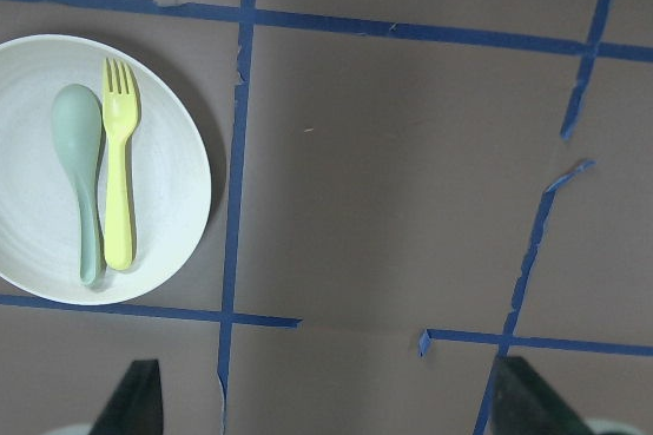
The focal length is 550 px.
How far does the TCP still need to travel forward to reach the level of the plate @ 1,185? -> 10.3 inches more.
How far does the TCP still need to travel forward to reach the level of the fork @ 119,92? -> 9.6 inches more.
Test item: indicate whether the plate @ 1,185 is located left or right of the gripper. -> My answer: left.
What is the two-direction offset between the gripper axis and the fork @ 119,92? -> The sideways and vertical offset from the gripper's axis to the fork @ 119,92 is 5.2 inches to the left and 3.6 inches up.
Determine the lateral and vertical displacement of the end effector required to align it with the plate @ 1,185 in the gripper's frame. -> Shift 9.1 inches to the left and 0.9 inches up.
